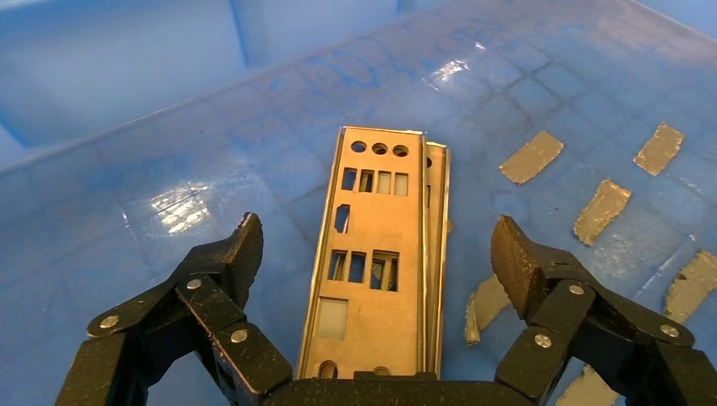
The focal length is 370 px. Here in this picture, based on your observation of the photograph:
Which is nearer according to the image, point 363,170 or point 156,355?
point 156,355

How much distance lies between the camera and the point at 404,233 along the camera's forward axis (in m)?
0.159

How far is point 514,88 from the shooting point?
23.0 cm

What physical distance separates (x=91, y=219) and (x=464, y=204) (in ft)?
0.572

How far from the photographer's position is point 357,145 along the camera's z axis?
188 millimetres

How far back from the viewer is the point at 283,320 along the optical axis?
0.145 metres

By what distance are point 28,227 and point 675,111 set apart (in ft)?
1.164

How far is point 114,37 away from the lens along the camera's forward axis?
17.2 centimetres

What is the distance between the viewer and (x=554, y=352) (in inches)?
3.16

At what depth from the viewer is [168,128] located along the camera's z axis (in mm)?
199

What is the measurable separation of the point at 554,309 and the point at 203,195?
0.153m

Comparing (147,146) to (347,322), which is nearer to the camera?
(347,322)

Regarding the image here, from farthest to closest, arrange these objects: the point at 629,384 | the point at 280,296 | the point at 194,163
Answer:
the point at 194,163 > the point at 280,296 > the point at 629,384

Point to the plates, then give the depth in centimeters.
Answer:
[373,194], 17.0 centimeters

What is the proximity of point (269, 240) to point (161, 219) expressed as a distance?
52 millimetres

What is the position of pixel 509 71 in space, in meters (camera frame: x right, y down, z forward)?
(0.098, -0.089, 0.239)

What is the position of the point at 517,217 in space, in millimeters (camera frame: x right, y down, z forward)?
(76, 5, 176)

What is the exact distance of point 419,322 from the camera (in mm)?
138
